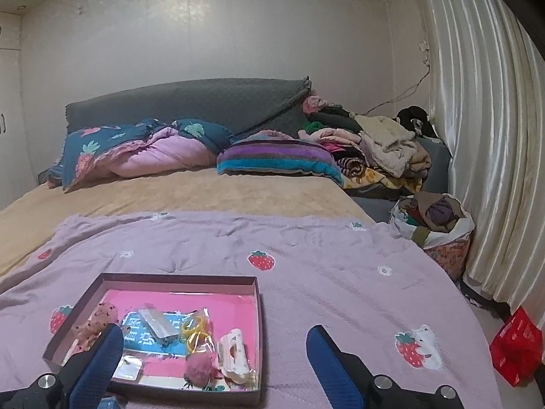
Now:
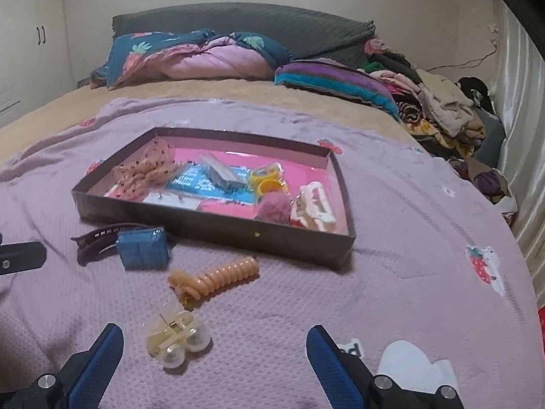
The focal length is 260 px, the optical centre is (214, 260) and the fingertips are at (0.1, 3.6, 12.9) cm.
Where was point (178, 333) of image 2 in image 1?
out of view
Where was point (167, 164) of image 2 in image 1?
[113, 323]
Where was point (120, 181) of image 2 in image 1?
[78, 340]
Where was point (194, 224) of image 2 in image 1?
[138, 390]
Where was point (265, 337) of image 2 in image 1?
out of view
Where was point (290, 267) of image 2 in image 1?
out of view
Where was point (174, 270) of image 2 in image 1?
out of view
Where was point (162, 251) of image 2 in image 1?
out of view
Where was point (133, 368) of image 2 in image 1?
out of view
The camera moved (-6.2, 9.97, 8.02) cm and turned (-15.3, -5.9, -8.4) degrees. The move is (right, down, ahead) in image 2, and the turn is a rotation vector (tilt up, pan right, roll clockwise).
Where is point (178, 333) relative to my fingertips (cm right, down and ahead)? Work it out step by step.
In image 1: out of view, so can't triangulate
Estimated depth ~ 17.3 cm
Right of the camera ~ -2.5 cm
Down from the camera ~ 5.1 cm
Offset = (right, down, depth) - fingertips = (-2.5, 5.1, 17.3) - (0.1, 3.6, 12.9) = (-2.6, 1.5, 4.4) cm
Would the fingertips close on that exact spot? no
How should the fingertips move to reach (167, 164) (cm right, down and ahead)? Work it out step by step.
In image 1: (113, 323)
Lens distortion: too large to triangulate
Estimated depth ~ 30.4 cm
Right of the camera ~ -5.9 cm
Down from the camera ~ -11.9 cm
Offset = (right, down, depth) - fingertips = (-5.9, -11.9, 30.4) - (0.1, 3.6, 12.9) = (-6.0, -15.5, 17.5) cm
Would the fingertips close on that exact spot? no
